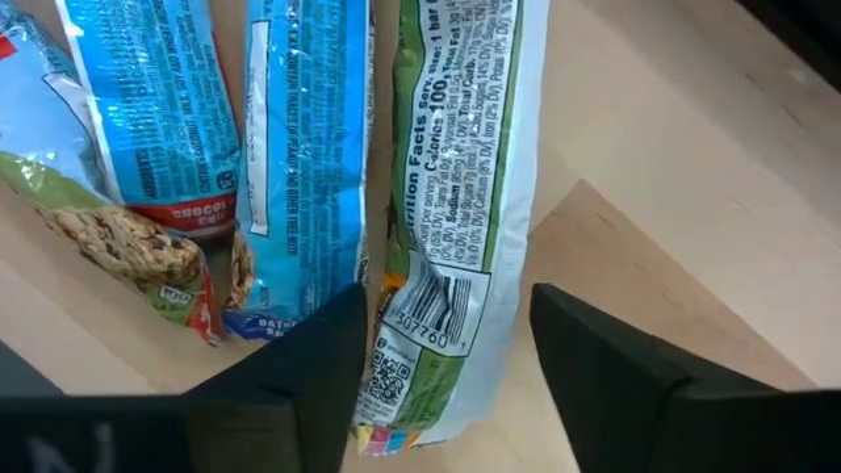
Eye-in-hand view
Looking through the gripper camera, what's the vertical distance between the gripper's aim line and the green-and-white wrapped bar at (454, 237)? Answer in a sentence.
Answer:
To line the gripper up with the green-and-white wrapped bar at (454, 237) in its own frame, it must move 0.9 in up.
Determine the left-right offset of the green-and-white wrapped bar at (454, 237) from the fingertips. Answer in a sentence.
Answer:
The sideways correction needed to align the end effector with the green-and-white wrapped bar at (454, 237) is 0.1 in to the left.
